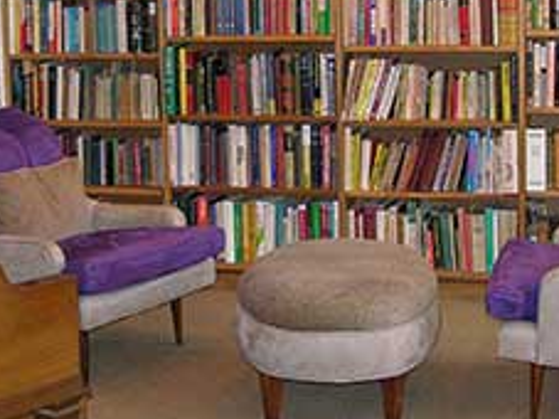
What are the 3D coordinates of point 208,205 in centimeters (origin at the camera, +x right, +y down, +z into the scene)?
(-31, -2, 674)

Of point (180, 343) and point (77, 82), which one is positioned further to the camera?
point (77, 82)

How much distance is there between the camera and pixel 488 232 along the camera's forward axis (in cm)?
642

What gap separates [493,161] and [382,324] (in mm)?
1969

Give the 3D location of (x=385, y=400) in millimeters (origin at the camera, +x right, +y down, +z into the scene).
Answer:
(319, 575, 4704)

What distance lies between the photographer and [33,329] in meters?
2.95

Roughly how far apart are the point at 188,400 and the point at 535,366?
3.70 feet

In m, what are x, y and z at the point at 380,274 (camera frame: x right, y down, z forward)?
(0.31, 0.20, 4.79)

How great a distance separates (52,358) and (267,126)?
12.1 ft

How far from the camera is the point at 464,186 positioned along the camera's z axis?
21.2 ft

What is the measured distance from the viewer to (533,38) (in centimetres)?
631

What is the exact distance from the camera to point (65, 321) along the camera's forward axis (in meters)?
3.03

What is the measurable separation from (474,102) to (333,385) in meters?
1.72

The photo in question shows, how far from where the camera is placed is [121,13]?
6703mm

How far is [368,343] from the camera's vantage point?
4582 millimetres

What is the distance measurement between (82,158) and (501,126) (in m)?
1.86

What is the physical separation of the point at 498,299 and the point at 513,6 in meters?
1.92

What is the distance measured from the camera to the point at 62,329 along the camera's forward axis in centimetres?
303

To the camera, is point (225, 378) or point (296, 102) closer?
point (225, 378)

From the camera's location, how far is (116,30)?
22.1ft
